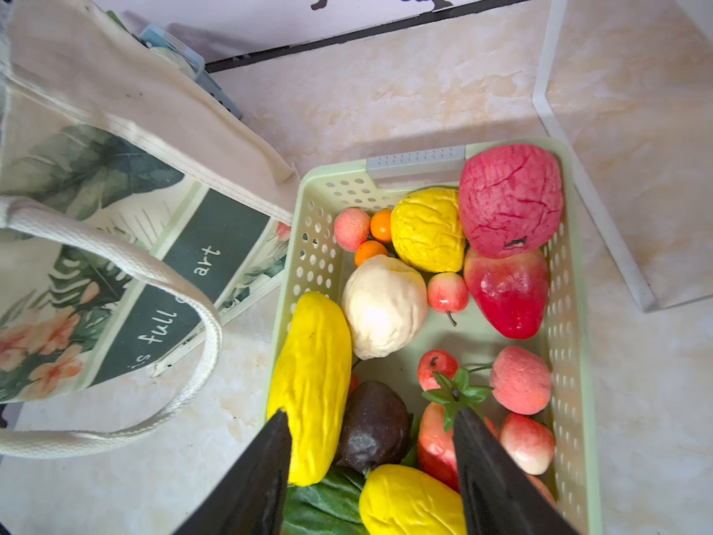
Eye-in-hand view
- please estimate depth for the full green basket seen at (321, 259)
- Estimated at 11.6 inches.
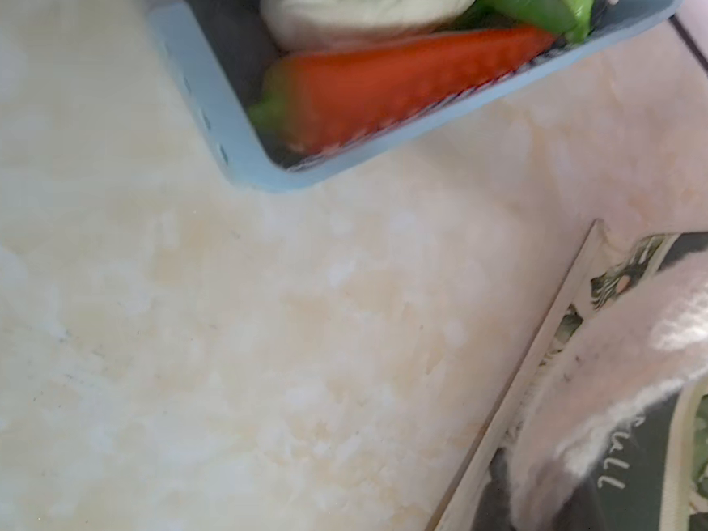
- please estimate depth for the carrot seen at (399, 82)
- Estimated at 9.5 inches.
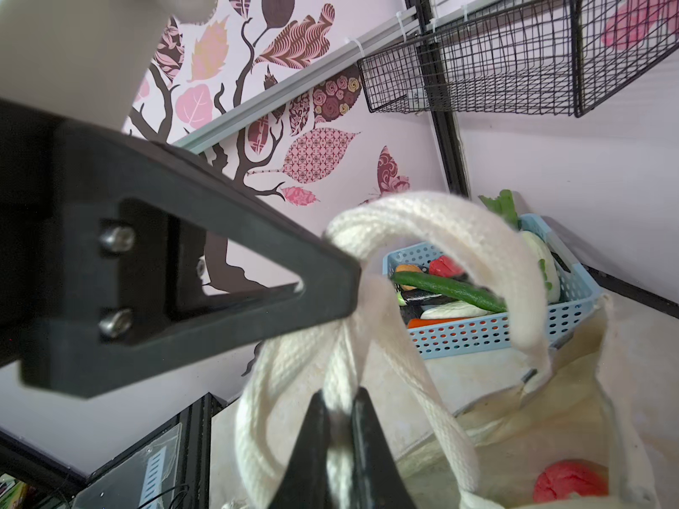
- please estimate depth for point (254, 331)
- Estimated at 3.2 inches.
